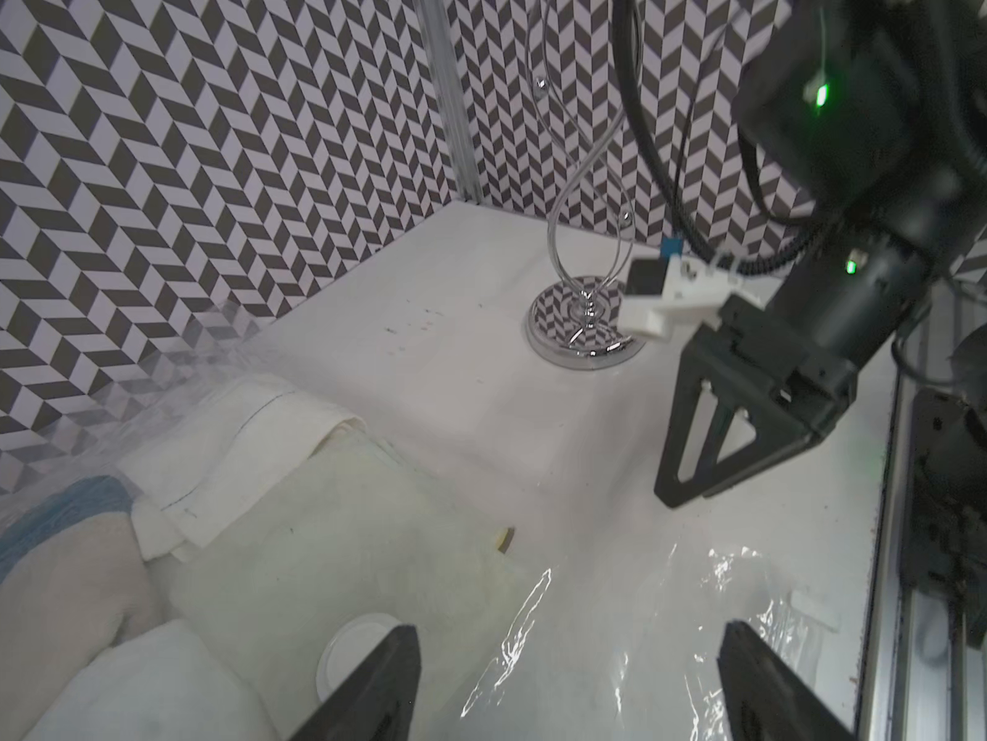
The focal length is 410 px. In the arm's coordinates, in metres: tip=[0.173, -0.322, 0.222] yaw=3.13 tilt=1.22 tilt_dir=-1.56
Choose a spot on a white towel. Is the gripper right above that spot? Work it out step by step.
White towel: pixel (203, 472)
Going straight down, the gripper lands at: (570, 731)
Gap right in the image ≈ -0.305 m
Gap up in the image ≈ 0.165 m
Image right, in the arm's axes = (cos(yaw), sin(yaw)) = (cos(3.13), sin(3.13)) = (-1.000, 0.012)
Image up, in the arm's axes = (-sin(yaw), cos(yaw)) = (-0.012, -1.000)
Move = gap right × image right + gap up × image up = -0.305 × (-1.000, 0.012) + 0.165 × (-0.012, -1.000) = (0.303, -0.169) m
Goal = tip + move = (0.173, -0.322) + (0.303, -0.169) = (0.476, -0.491) m
Distance to move = √(0.303² + (-0.169)²) = 0.347 m
Lined up (within 0.02 m)? 0.347 ≥ 0.02, so no
